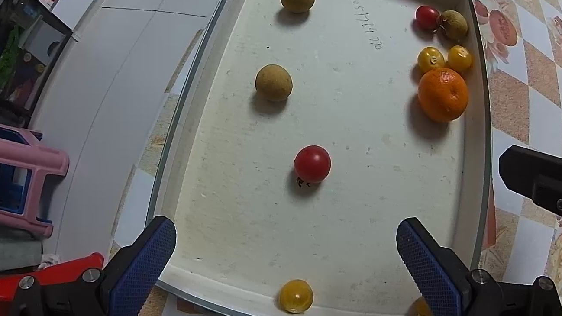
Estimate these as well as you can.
Query: Moving a pointer leftward across the image, is the yellow fruit near (459,61) reached after the red cherry tomato near (312,161)?
Result: no
Query: If a robot asked for the item further right, in the camera's view, chose wrongly, which did it take, the yellow fruit near (459,61) or the red cherry tomato near (312,161)?
Result: the red cherry tomato
